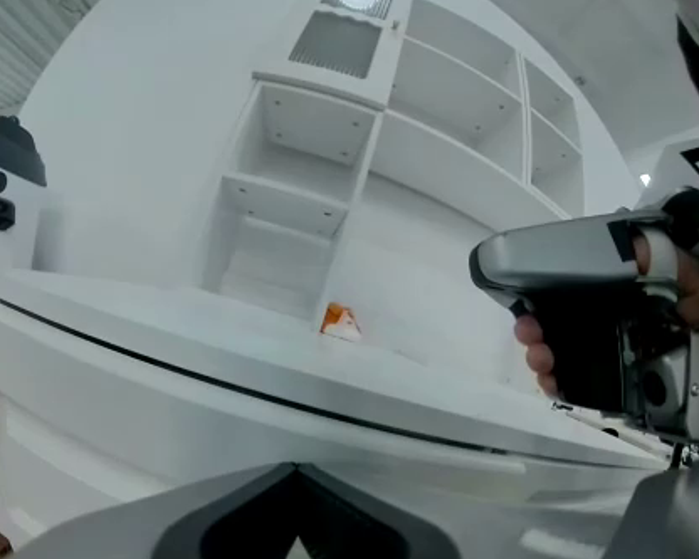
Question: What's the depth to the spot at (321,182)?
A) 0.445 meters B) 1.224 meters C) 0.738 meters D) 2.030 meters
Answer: C) 0.738 meters

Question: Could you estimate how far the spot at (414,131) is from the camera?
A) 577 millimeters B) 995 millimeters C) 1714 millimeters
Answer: A) 577 millimeters

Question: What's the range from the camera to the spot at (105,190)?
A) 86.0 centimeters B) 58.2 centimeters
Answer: B) 58.2 centimeters

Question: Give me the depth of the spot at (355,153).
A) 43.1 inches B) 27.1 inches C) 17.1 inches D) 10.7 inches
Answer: B) 27.1 inches

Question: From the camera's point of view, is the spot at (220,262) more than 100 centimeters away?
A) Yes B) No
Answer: B) No

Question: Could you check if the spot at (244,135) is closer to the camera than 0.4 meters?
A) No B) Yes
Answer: A) No

